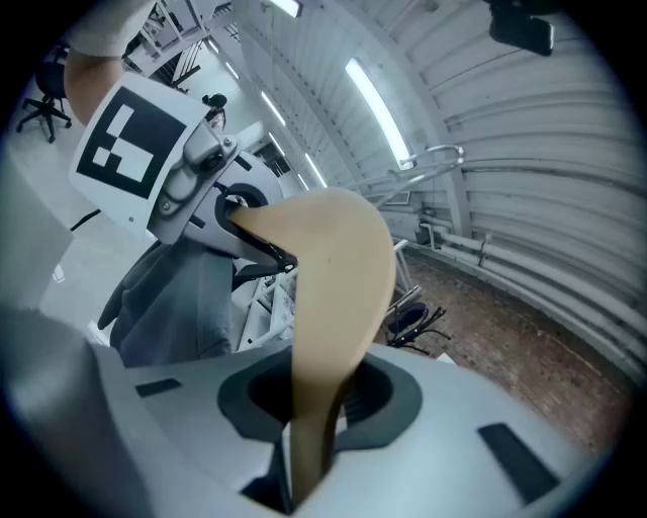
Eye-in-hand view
1. what depth is point (382, 175) at
a) 2.7 feet
b) 7.6 feet
c) 4.5 feet
b)
2. Depth to point (455, 296), please.
a) 4.1 feet
b) 2.7 feet
a)
3. How much farther away does point (442, 260) sit than point (273, 178)?
a) 2.1 feet
b) 1.4 feet
c) 3.3 feet
d) 5.1 feet
d)
4. What's the range from the camera to point (452, 356)?
a) 2.9 feet
b) 1.4 feet
a)
5. how far between point (382, 175) and point (442, 260)
a) 2.8 feet
b) 5.5 feet
b)
6. Identify whichever of point (412, 263) and point (267, 249) lies farther from the camera.
a) point (412, 263)
b) point (267, 249)
a)
